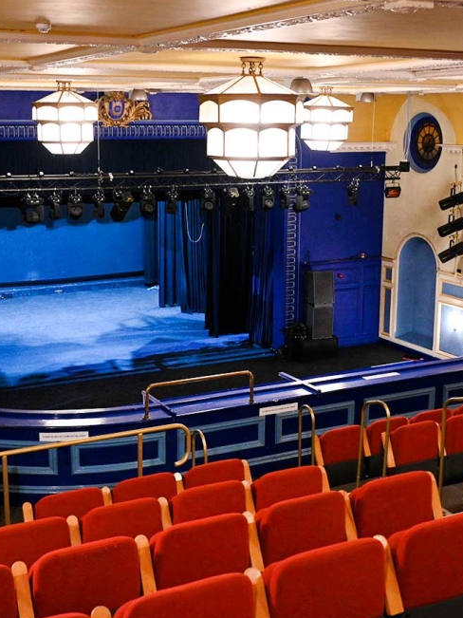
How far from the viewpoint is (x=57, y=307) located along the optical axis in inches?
704

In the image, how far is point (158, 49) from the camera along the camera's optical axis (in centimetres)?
397

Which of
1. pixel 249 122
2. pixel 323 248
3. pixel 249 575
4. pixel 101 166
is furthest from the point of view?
pixel 323 248

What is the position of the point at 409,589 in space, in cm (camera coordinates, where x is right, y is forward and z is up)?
(80, 379, -126)

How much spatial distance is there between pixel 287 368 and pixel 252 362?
0.67 m

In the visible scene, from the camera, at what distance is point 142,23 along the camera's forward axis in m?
3.23

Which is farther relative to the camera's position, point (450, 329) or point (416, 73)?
point (450, 329)

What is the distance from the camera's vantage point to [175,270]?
58.8 feet

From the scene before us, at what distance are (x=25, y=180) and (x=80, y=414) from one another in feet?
17.2

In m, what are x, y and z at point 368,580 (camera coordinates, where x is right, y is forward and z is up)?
(0.59, 3.63, -1.17)

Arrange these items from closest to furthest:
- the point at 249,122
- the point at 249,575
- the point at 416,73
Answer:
the point at 249,575, the point at 249,122, the point at 416,73

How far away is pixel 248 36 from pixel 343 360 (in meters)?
11.0

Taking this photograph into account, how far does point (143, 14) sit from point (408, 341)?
12730 millimetres

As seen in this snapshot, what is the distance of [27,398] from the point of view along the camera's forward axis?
12247mm

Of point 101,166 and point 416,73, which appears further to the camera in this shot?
point 101,166

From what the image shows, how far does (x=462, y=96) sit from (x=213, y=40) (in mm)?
10161

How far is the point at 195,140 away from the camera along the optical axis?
1332 centimetres

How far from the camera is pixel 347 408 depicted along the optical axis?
8147 millimetres

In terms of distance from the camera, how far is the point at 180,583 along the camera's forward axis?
4.05 metres

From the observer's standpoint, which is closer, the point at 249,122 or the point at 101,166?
the point at 249,122

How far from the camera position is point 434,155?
1395cm

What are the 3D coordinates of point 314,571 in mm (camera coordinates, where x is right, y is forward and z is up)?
(348, 3521, -1097)

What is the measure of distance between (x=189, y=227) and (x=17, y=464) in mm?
10620
